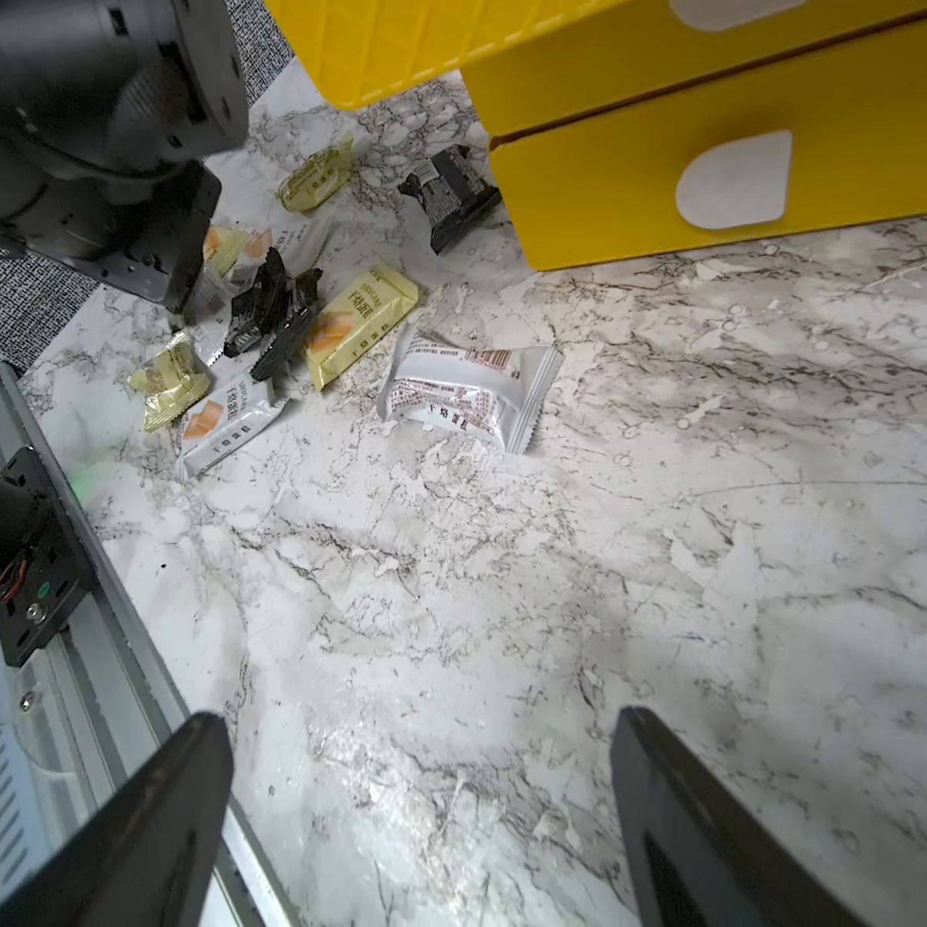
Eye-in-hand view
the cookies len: 80mm
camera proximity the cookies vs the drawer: the drawer
